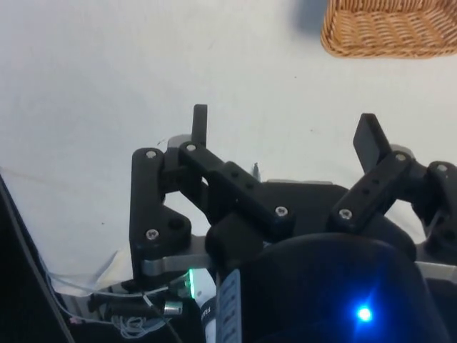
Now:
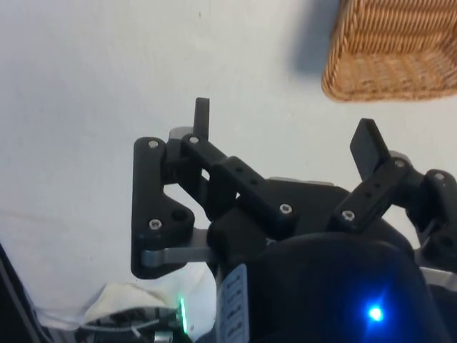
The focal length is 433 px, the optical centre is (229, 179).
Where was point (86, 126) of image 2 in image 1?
[95, 86]
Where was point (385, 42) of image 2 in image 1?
[385, 0]
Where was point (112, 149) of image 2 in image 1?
[120, 110]
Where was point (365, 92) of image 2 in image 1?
[365, 48]
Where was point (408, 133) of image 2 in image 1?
[412, 98]
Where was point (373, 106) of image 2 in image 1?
[376, 69]
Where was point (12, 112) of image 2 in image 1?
[24, 70]
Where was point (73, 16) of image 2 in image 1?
out of view
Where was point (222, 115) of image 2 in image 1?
[226, 76]
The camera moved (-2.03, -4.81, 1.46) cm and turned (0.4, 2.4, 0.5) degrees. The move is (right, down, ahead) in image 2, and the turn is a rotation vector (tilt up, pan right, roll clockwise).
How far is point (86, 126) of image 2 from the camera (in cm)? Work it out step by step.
Match in image 1: (95, 86)
Lens distortion: small
With the camera's turn undone = (95, 86) rotated by (-0.4, -2.4, -0.5) degrees = (74, 89)
Parallax in y = 89 - 126 = -37 px
Pixels from centre = 89 - 179 = -90 px
Depth = (focal length * move down - pixels from centre * move ahead) / parallax = (433 * (-4.81) - (-90) * 1.46) / (-37) = (-2082.73 - (-131.4)) / (-37) = -1951.33 / (-37) = 52.7 cm
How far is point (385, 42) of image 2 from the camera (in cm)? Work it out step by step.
Match in image 1: (385, 0)
Lens distortion: small
With the camera's turn undone = (385, 0) rotated by (-0.4, -2.4, -0.5) degrees = (363, 5)
Parallax in y = 5 - 42 = -37 px
Pixels from centre = 5 - 179 = -174 px
Depth = (focal length * move down - pixels from centre * move ahead) / parallax = (433 * (-4.81) - (-174) * 1.46) / (-37) = (-2082.73 - (-254.04)) / (-37) = -1828.69 / (-37) = 49.4 cm
